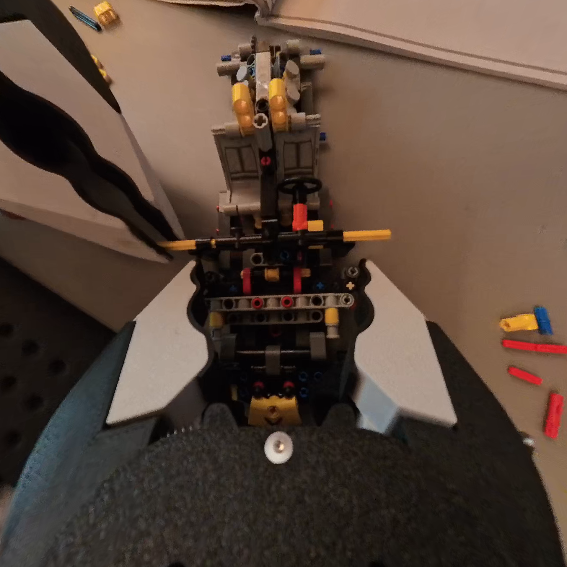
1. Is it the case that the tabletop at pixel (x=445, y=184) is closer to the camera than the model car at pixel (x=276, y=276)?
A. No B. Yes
A. No
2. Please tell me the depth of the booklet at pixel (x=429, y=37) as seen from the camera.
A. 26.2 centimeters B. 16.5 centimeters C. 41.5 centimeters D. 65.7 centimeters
B. 16.5 centimeters
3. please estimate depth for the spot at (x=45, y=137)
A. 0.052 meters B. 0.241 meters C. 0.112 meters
C. 0.112 meters
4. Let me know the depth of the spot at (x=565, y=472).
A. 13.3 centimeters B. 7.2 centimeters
A. 13.3 centimeters
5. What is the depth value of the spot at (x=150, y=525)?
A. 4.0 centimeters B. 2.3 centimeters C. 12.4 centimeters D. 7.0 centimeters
A. 4.0 centimeters
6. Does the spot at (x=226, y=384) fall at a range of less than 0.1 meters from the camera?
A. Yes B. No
B. No
